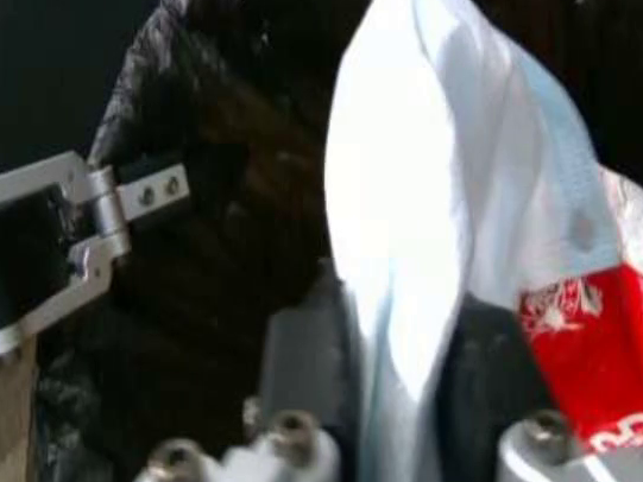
Calculate the distance from the point at 363,279 to the point at 8,63. Measure in centimetres. A rough figure will do. Reply in plain English.

Close to 54 centimeters.

Calculate the distance from the point at 467,67 to the point at 19,94. Measure in centimetres. A rough figure will do. Reply in plain English.

Close to 55 centimeters.

Calculate the distance from the point at 112,24 to the point at 373,261. Measure in centimetres. A rough figure will do. Reply in plain English.

Close to 54 centimeters.

